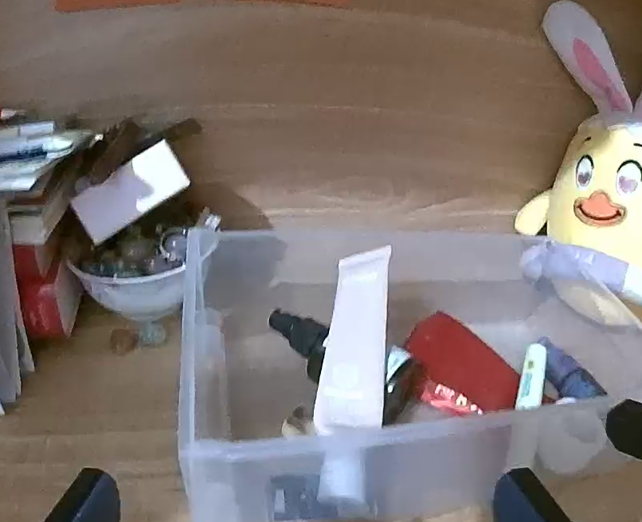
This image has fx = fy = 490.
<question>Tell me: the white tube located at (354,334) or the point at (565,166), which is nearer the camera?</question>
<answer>The white tube located at (354,334) sits closer.</answer>
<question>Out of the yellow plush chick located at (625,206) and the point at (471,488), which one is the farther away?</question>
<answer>Probably the yellow plush chick located at (625,206).</answer>
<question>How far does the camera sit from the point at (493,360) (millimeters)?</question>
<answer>Estimated at 290mm.</answer>
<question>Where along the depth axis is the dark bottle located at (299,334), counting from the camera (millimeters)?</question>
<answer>Roughly 282mm.</answer>
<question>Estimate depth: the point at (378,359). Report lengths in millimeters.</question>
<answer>Around 243mm.</answer>
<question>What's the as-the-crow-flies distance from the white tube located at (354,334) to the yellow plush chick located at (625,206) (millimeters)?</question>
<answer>Roughly 238mm.</answer>
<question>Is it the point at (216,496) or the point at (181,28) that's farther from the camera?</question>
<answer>I think the point at (181,28).</answer>
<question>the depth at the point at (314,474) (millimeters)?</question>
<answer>Estimated at 168mm.</answer>
